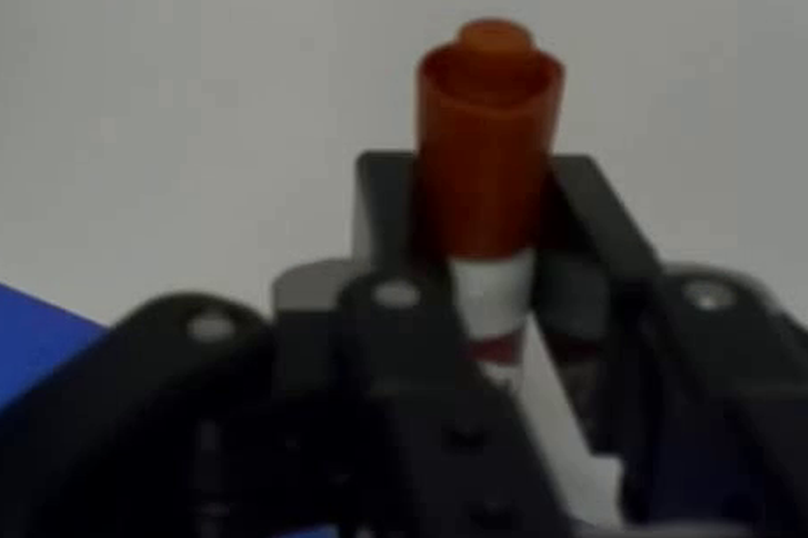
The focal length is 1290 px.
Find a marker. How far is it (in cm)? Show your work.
Position in the image: (491, 82)
Edge pixels: (418, 188), (540, 206)
Size in pixels = √((540 − 418)² + (206 − 188)²) = 123 px
Real size ≈ 1.5 cm
Depth = focal length × real size / size in pixels = 1290 × 1.5 / 123 = 15.7 cm
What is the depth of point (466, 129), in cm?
14.9
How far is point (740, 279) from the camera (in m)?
0.132
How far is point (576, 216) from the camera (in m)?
0.148
